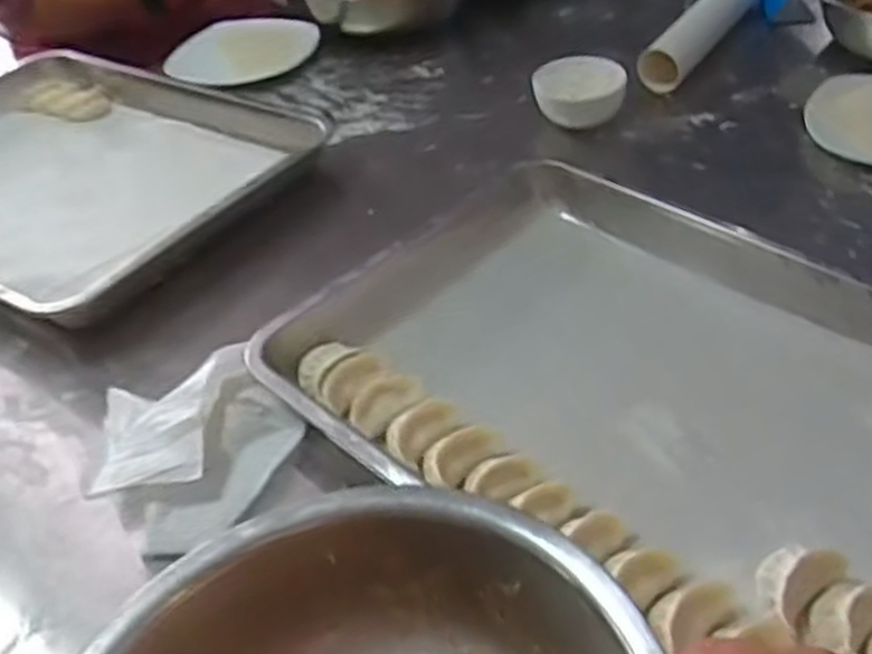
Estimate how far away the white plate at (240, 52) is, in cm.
107.9
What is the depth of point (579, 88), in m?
0.88
